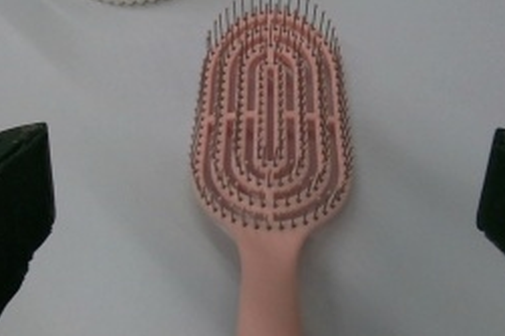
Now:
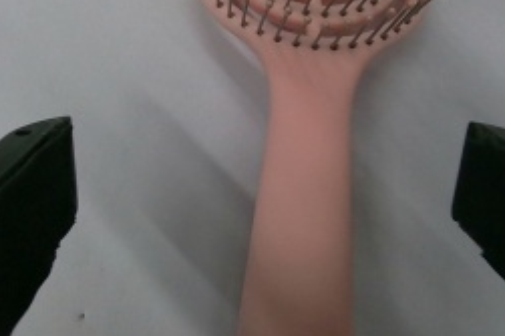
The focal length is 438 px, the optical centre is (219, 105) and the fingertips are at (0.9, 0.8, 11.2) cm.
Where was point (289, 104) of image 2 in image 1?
[253, 268]
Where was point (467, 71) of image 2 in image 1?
[387, 237]
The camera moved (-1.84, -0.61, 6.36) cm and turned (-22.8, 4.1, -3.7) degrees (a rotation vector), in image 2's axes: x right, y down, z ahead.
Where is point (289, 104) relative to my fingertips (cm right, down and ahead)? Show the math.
Match in image 1: (253, 268)
Lens distortion: small
Without the rotation = (253, 268) rotated by (22.8, -4.1, 3.7) degrees = (216, 87)
Parallax in x = 216 - 289 = -73 px
Pixels from centre = 216 - 219 = -3 px
Depth = (focal length × move right - pixels from centre × move ahead) / parallax = (438 × (-1.84) - (-3) × 6.36) / (-73) = (-805.92 - (-19.08)) / (-73) = -786.84 / (-73) = 10.8 cm
Right of the camera = (x - centre x) × depth / focal length = (289 - 219) × 10.8 / 438 = 1.7 cm
Down from the camera = (y - centre y) × depth / focal length = (104 - 105) × 10.8 / 438 = 0.0 cm
Offset = (right, down, depth) - fingertips = (1.7, 0.0, 10.8) - (0.9, 0.8, 11.2) = (0.8, -0.8, -0.4) cm
Between the fingers? yes
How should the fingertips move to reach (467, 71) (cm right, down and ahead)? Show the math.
Match in image 1: (387, 237)
Lens distortion: small
Without the rotation = (387, 237) rotated by (22.8, -4.1, 3.7) degrees = (343, 67)
Parallax in x = 343 - 467 = -124 px
Pixels from centre = 343 - 219 = 124 px
Depth = (focal length × move right - pixels from centre × move ahead) / parallax = (438 × (-1.84) - 124 × 6.36) / (-124) = (-805.92 - 788.64) / (-124) = -1594.56 / (-124) = 12.9 cm
Right of the camera = (x - centre x) × depth / focal length = (467 - 219) × 12.9 / 438 = 7.3 cm
Down from the camera = (y - centre y) × depth / focal length = (71 - 105) × 12.9 / 438 = -1.0 cm
Offset = (right, down, depth) - fingertips = (7.3, -1.0, 12.9) - (0.9, 0.8, 11.2) = (6.4, -1.8, 1.7) cm
Between the fingers? no
